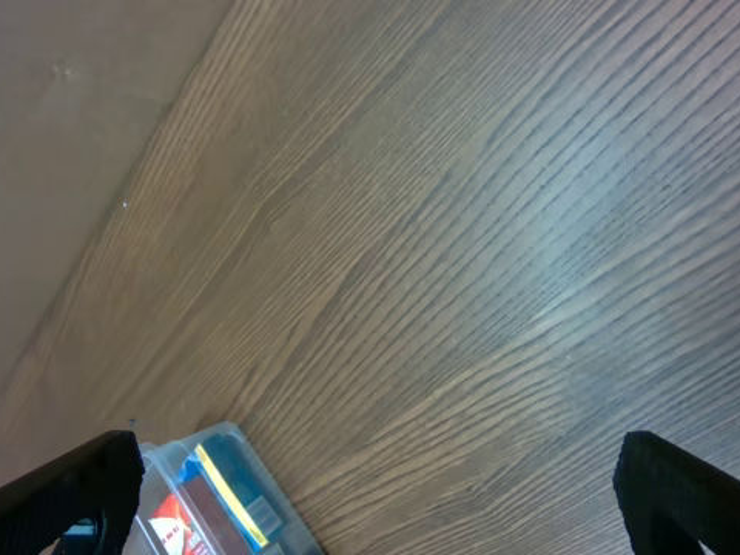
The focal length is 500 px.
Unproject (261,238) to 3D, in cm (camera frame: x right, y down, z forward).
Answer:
(-9.8, -3.6, 45.4)

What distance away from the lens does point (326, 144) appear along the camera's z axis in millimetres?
409

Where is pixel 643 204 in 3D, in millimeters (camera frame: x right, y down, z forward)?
(168, -45, 304)

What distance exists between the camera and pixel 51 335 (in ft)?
2.103

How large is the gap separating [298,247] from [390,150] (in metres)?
0.118

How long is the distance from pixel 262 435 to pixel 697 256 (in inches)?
15.26

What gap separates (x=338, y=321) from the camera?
0.424m

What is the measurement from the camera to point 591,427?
334 millimetres

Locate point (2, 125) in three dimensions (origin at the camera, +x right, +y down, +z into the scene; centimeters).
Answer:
(-30.6, -12.6, 41.3)

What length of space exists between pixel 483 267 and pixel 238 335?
250 mm

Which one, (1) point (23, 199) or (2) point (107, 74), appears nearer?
(2) point (107, 74)

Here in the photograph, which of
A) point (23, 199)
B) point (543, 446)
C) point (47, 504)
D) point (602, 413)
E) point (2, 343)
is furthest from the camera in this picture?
point (2, 343)

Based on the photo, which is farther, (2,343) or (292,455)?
(2,343)

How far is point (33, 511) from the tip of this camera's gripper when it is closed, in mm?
53

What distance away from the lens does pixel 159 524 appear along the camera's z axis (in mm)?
468

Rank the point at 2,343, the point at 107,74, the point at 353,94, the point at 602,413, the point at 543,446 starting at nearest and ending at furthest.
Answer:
the point at 602,413 < the point at 543,446 < the point at 353,94 < the point at 107,74 < the point at 2,343

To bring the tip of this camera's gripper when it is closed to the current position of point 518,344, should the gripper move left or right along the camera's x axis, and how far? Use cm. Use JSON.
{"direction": "right", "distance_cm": 10.5}

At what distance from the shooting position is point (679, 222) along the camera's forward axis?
29.6cm

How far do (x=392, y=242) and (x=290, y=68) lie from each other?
17.2cm

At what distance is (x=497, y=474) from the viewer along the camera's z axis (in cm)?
37.1

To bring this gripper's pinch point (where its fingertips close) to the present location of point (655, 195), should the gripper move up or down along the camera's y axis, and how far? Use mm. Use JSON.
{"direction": "up", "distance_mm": 84}

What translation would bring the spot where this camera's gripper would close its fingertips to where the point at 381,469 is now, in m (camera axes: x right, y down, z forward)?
(0.010, 0.127, 0.325)

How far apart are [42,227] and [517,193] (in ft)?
1.584

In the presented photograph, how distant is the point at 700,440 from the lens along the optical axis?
0.304m

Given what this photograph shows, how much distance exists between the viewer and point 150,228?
0.525 m

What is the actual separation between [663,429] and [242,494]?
0.351 meters

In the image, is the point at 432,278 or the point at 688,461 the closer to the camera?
the point at 688,461
